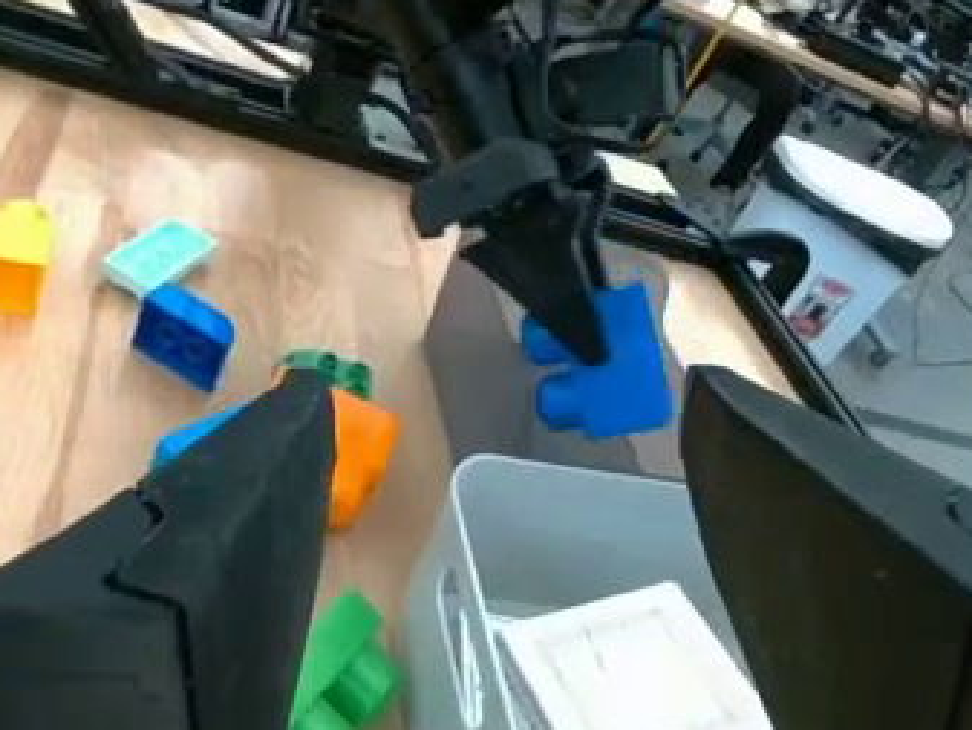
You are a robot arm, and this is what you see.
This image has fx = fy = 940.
The blue brick at (x=183, y=330) stays where it is. Does the green rectangular plastic brick at (x=341, y=691) need to be moved left or right to reach it?
[a] right
[b] left
Answer:
b
Toward the blue brick at (x=183, y=330) in the image: is the green rectangular plastic brick at (x=341, y=691) moved up or down?
[a] down
[b] up
Answer:
b
After a forward step of 7 centimeters, would the gripper's fingertips sit short of the green rectangular plastic brick at (x=341, y=691)?
[a] No
[b] Yes
Answer:
b
